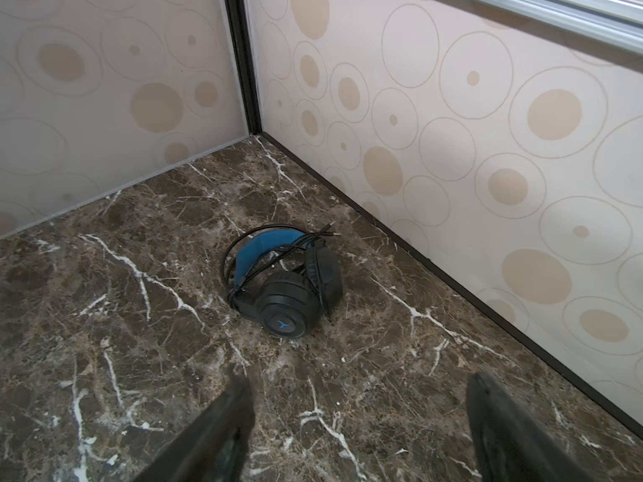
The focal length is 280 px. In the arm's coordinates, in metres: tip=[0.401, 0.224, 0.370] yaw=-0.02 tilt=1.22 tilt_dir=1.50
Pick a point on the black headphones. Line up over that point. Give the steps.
Black headphones: pixel (296, 294)
Going straight down, the gripper lands at: (321, 476)
Gap right in the image ~ -0.054 m
Gap up in the image ~ 0.178 m
Image right, in the arm's axes = (cos(yaw), sin(yaw)) = (cos(-0.02), sin(-0.02)) = (1.000, -0.020)
Image up, in the arm's axes = (-sin(yaw), cos(yaw)) = (0.020, 1.000)
Move = gap right * image right + gap up * image up = -0.054 * (1.000, -0.020) + 0.178 * (0.020, 1.000) = (-0.050, 0.179) m
New position = tip + move = (0.401, 0.224) + (-0.050, 0.179) = (0.351, 0.403) m
Distance to move = sqrt((-0.050)**2 + 0.179**2) = 0.186 m
Lined up to begin with (within 0.02 m)? 0.186 >= 0.02, so no
